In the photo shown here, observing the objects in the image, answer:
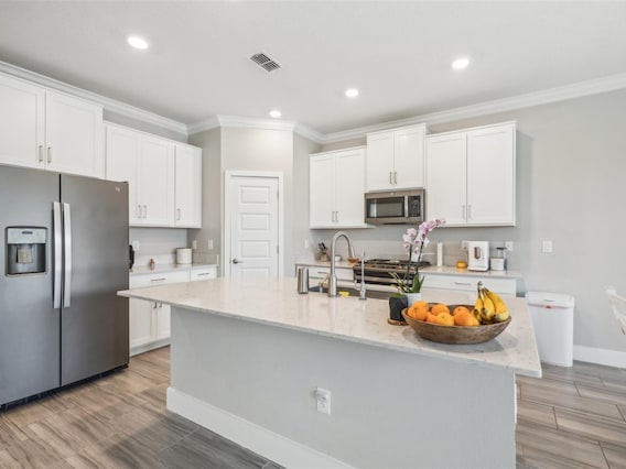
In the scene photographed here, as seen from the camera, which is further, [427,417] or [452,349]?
[427,417]

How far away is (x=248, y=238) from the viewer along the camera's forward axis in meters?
4.18

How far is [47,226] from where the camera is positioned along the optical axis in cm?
255

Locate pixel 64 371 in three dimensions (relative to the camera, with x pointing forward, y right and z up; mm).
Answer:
(2625, -1948, -1078)

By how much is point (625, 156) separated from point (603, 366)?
2.01 meters

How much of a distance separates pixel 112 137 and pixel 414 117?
3.42 metres

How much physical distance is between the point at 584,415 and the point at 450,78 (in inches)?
114

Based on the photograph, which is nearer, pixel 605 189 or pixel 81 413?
pixel 81 413

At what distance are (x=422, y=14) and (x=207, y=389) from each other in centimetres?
284

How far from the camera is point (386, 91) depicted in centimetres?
331

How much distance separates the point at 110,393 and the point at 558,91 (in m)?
4.93

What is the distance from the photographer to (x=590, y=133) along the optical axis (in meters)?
3.10

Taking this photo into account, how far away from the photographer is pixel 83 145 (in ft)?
10.3

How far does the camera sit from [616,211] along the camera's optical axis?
2.98 m

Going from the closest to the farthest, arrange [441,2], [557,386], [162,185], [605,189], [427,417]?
[427,417] → [441,2] → [557,386] → [605,189] → [162,185]

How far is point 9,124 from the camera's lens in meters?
2.68

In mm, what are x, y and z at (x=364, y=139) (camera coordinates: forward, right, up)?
(4500, 726, 1338)

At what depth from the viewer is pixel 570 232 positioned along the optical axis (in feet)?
10.4

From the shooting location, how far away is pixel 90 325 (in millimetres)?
2791

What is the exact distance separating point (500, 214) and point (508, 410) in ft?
8.50

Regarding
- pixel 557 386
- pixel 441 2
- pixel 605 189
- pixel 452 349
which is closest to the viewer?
pixel 452 349

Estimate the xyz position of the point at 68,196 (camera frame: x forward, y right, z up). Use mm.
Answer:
(2663, -1943, 304)

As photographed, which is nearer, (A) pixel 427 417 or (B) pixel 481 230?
(A) pixel 427 417
